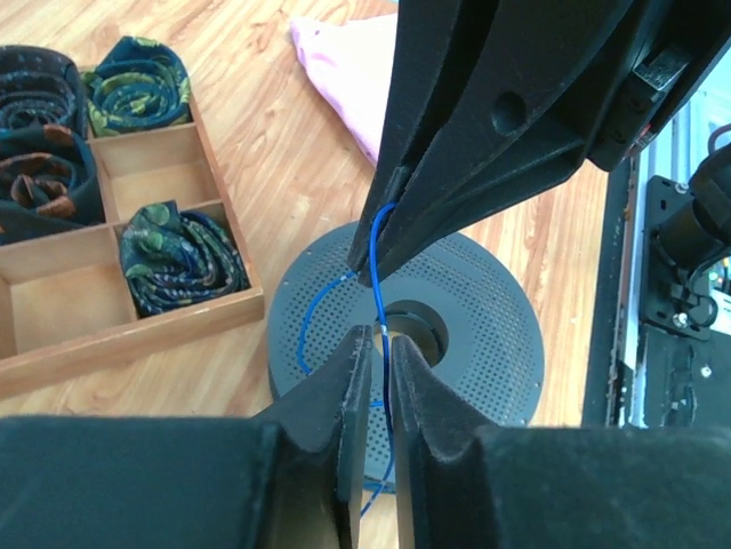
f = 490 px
Q: What's the depth of pixel (690, 166) in this frame (cm)? Roughly is fine. Leave out the unit.
A: 59
Q: What's the depth of pixel (475, 357) in this frame (cm)? Roughly is fine. Leave out the unit.
A: 35
Q: What's the depth of pixel (451, 471) in this frame (cm)? Roughly is fine. Leave out the unit.
A: 4
Q: What's the depth of pixel (408, 174) in this frame (cm)? Roughly is fine. Leave out the unit.
A: 13
Q: What's the depth of pixel (214, 286) in this frame (cm)? Roughly is fine. Leave out the unit.
A: 36
Q: What's the depth of pixel (642, 299) in this frame (cm)? Roughly is fine. Leave out the unit.
A: 47
Q: What is the depth value of pixel (94, 154) (cm)? Roughly is fine. Leave out the unit.
A: 39
